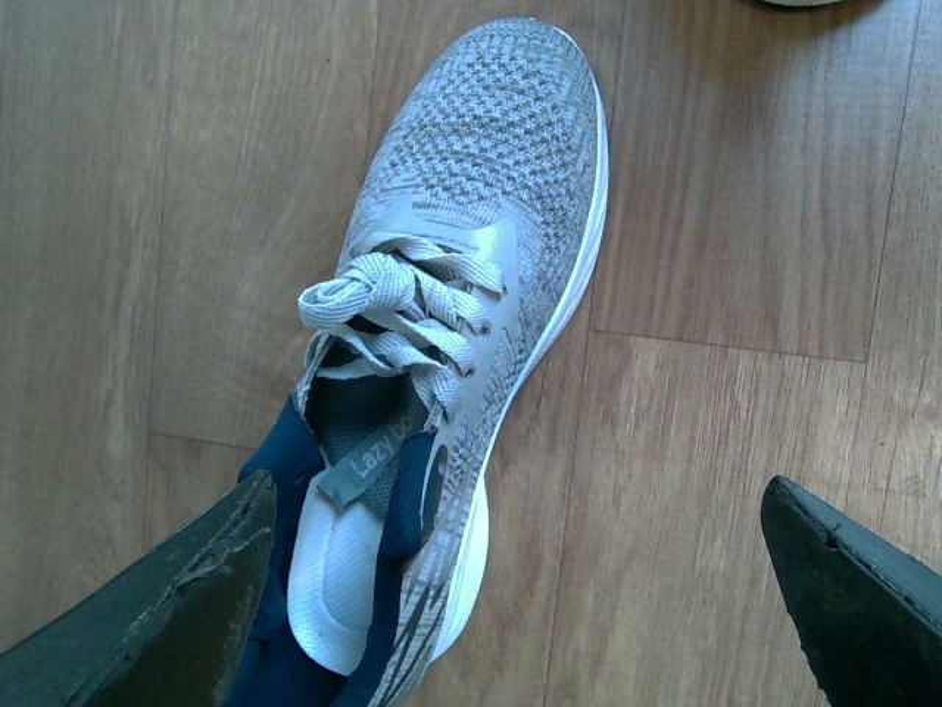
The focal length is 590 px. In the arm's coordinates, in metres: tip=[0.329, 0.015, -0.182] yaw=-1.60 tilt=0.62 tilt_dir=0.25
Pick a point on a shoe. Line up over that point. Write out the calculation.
Shoe: pixel (468, 254)
Where the gripper would land: (556, 438)
Offset right in the image ≈ -0.023 m
Offset up in the image ≈ 0.059 m
Image right, in the arm's axes = (cos(yaw), sin(yaw)) = (cos(-1.60), sin(-1.60)) = (-0.029, -1.000)
Image up, in the arm's axes = (-sin(yaw), cos(yaw)) = (1.000, -0.029)
Move = offset right · image right + offset up · image up = -0.023 · (-0.029, -1.000) + 0.059 · (1.000, -0.029) = (0.060, 0.021) m
Target = tip + move = (0.329, 0.015) + (0.060, 0.021) = (0.389, 0.036) m
Length of the move = √(0.060² + 0.021²) = 0.064 m
Lined up to begin with (within 0.02 m)? 0.064 ≥ 0.02, so no
